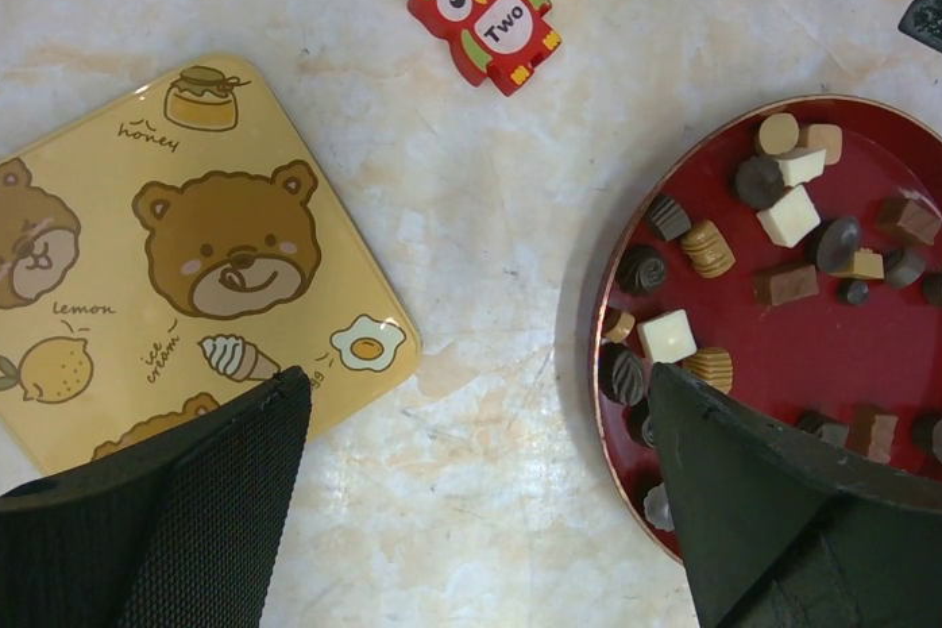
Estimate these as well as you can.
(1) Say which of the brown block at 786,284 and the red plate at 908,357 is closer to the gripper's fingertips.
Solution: the brown block
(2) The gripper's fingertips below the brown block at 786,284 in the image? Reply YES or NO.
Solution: YES
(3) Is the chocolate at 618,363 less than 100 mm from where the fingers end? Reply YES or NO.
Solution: NO
